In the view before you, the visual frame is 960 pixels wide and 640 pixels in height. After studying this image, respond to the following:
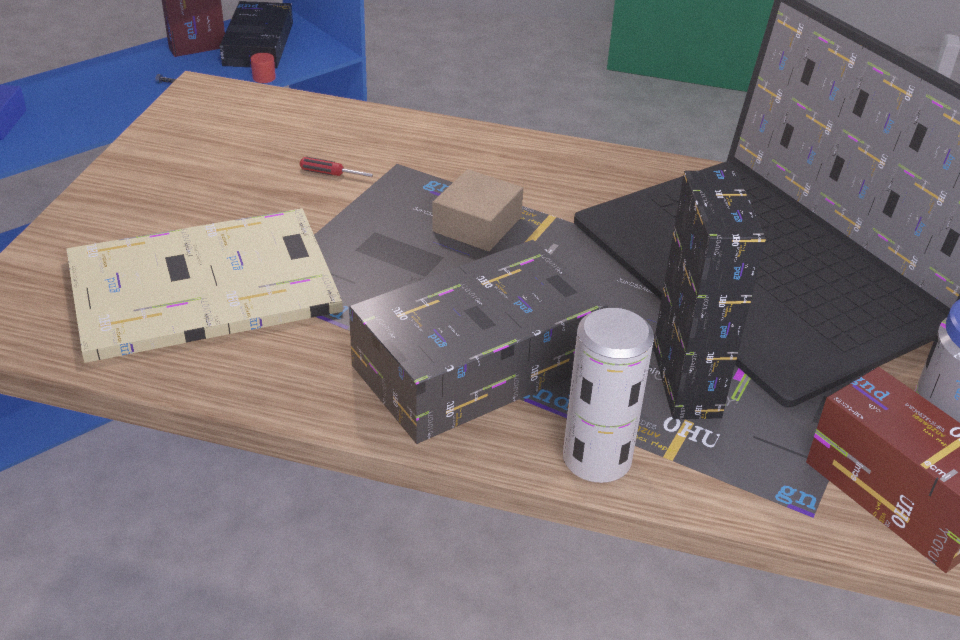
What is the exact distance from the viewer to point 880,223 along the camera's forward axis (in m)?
1.045

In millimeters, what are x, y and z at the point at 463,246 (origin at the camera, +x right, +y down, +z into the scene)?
(-16, -70, 1081)

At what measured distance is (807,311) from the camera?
3.297 feet

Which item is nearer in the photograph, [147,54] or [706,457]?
[706,457]

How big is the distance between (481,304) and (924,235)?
40.9cm

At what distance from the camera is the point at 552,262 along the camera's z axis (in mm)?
958

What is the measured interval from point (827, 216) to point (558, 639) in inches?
35.80

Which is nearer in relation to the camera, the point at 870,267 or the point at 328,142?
the point at 870,267

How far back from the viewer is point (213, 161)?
118.0 centimetres

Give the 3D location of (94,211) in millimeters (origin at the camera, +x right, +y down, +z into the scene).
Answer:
(-375, -105, 1104)

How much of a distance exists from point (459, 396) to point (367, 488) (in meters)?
1.136

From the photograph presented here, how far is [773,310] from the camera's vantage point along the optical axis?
3.295ft

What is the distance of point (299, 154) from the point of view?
1196 mm

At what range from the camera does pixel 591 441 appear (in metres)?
0.826

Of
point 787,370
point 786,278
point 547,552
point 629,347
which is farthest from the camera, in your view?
point 547,552

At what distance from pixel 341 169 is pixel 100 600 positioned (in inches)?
38.10

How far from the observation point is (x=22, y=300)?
997 millimetres
